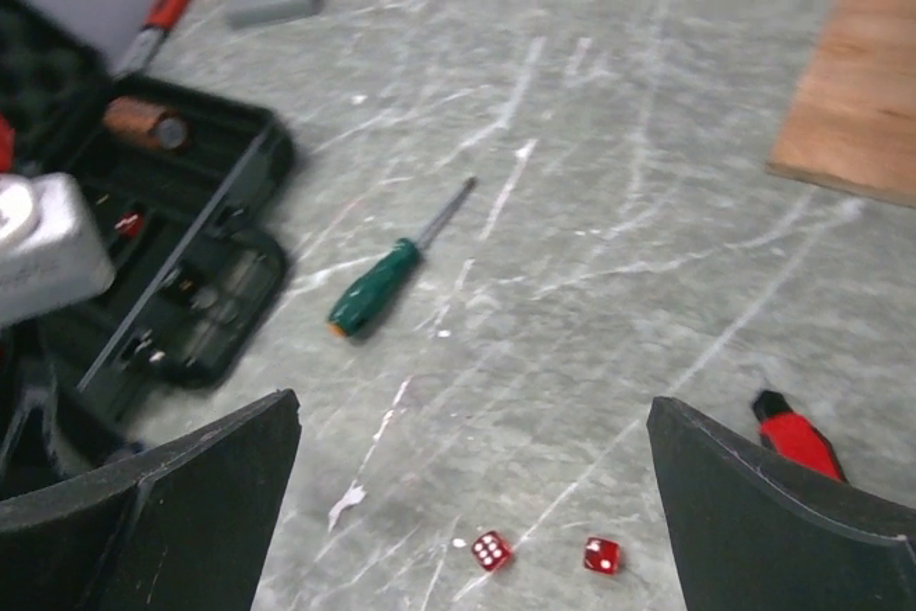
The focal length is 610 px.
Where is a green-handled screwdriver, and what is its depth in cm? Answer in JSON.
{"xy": [370, 292], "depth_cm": 43.6}
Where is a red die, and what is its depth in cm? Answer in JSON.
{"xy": [599, 560], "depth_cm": 33.4}
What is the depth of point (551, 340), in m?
0.410
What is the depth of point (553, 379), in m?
0.399
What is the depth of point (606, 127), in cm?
47.0
